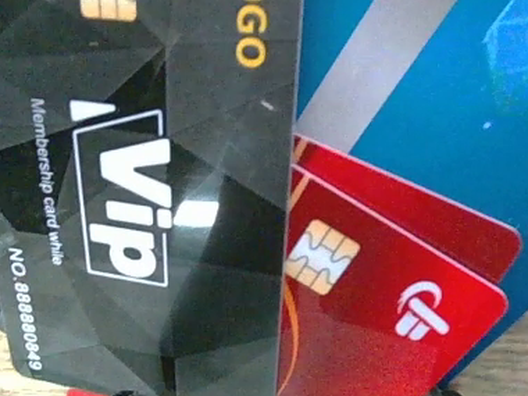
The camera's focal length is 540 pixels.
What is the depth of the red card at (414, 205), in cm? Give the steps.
True size ~ 3.5 cm
Endpoints: (296, 140), (513, 260)
Size in pixels = sqrt((513 - 296)**2 + (260 - 140)**2) = 248 px
Depth = focal length * true size / size in pixels = 540 * 3.5 / 248 = 7.6 cm
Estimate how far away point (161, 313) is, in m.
0.09
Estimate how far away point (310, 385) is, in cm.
9.3
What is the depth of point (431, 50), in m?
0.07
